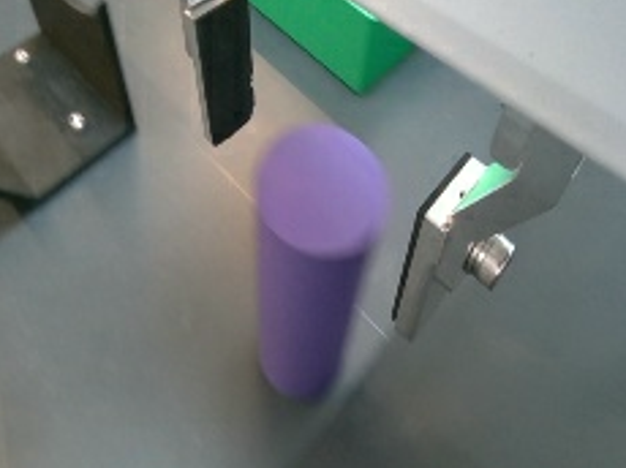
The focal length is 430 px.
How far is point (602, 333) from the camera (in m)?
0.15
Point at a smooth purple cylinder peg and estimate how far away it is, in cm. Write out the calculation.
Position in the image: (322, 194)
Opposite edges: (259, 261), (366, 261)
Size in pixels = 366 - 259 = 107 px
Actual size ~ 4.1 cm
Distance = focal length * actual size / size in pixels = 430 * 4.1 / 107 = 16.5 cm
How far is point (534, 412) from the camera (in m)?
0.15
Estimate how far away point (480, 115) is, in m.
0.33
